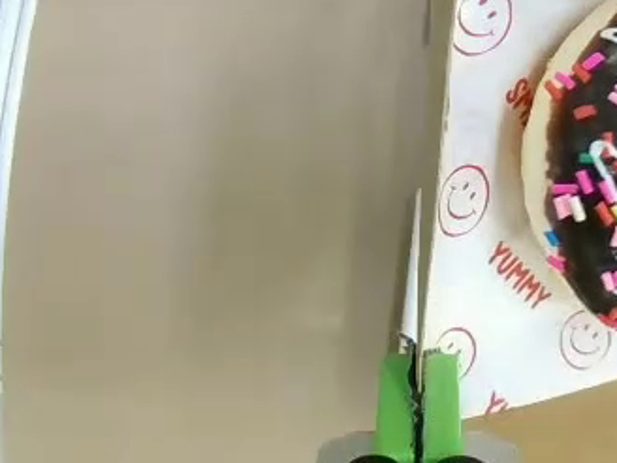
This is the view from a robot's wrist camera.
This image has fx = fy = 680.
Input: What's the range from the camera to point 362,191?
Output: Around 442 mm.
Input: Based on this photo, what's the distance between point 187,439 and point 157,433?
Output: Around 20 mm, point to point.
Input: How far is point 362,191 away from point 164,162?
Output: It comes to 128 mm.
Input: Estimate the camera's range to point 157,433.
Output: About 423 mm from the camera.
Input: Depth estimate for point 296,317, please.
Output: Looks like 439 mm.
